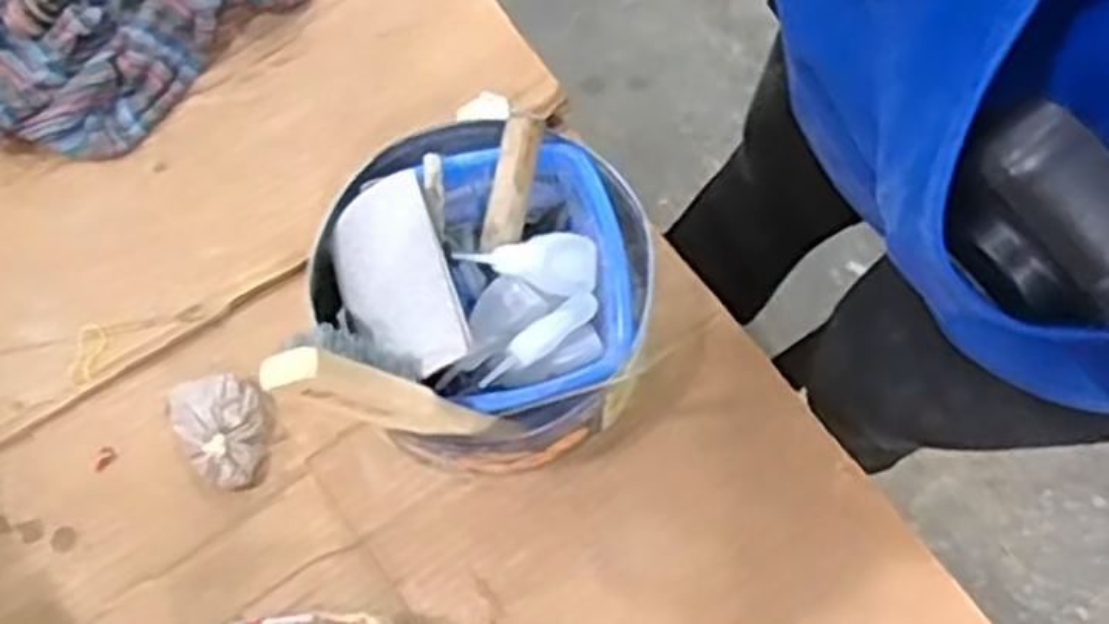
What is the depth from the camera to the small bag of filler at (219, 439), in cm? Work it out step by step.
Edge pixels: (220, 373), (220, 489)
Actual span across the line of sight ≈ 6.8 cm
Span in pixels = 489 − 373 = 116 px
Focal length ≈ 1090 px
Distance from the camera = focal length × actual span / span in pixels = 1090 × 6.8 / 116 = 63.9 cm
